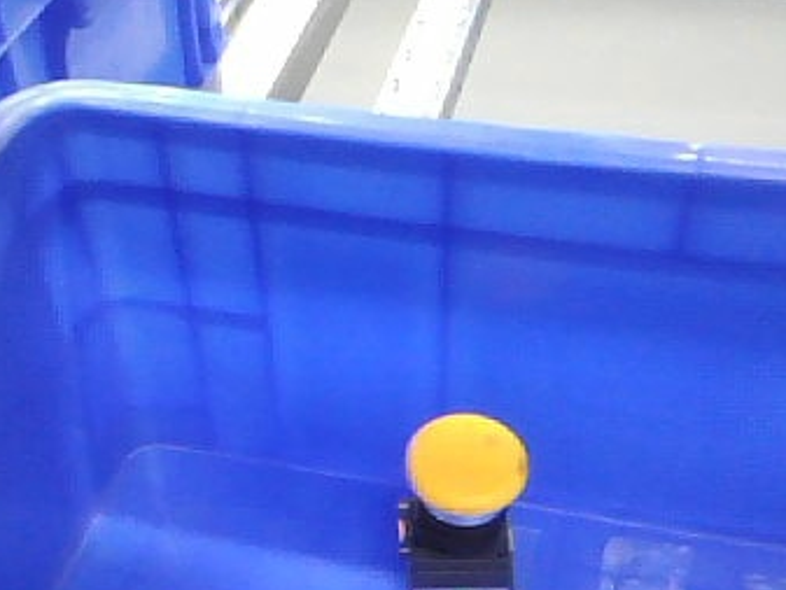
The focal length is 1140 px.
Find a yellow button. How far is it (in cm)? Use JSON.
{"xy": [467, 460], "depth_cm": 34.3}
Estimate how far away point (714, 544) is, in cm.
40.1
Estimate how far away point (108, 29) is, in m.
0.515
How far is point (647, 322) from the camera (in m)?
0.345
